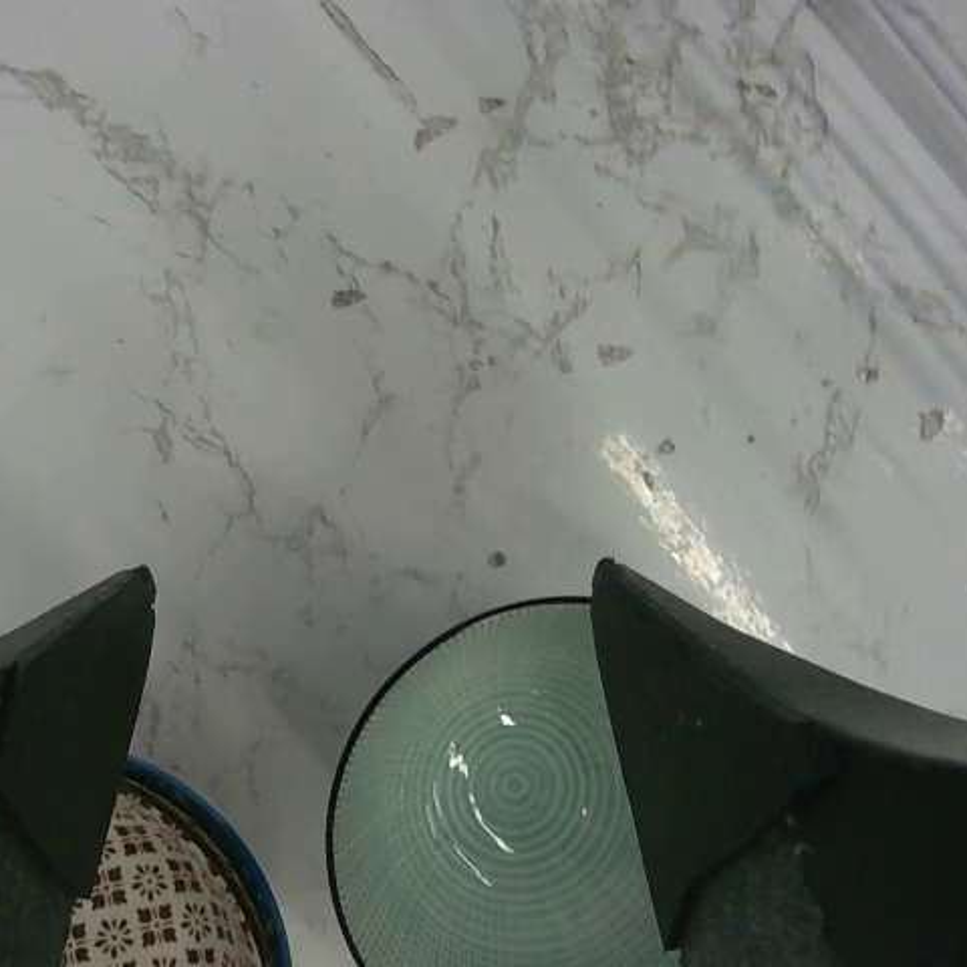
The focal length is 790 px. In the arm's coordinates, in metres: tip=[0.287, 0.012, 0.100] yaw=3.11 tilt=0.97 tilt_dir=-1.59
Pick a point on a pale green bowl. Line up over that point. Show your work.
Pale green bowl: pixel (482, 837)
Spot straight below the gripper: (383, 575)
Error right in the picture ≈ 0.027 m
Error up in the picture ≈ -0.075 m
Picture right, in the arm's axes = (cos(yaw), sin(yaw)) = (cos(3.11), sin(3.11)) = (-1.000, 0.032)
Picture up, in the arm's axes = (-sin(yaw), cos(yaw)) = (-0.032, -1.000)
Move = error right × picture right + error up × picture up = 0.027 × (-1.000, 0.032) + (-0.075) × (-0.032, -1.000) = (-0.025, 0.076) m
Target = tip + move = (0.287, 0.012) + (-0.025, 0.076) = (0.262, 0.088) m
Length of the move = √((-0.025)² + 0.076²) = 0.080 m
Lined up before the move (within 0.02 m)? 0.080 ≥ 0.02, so no
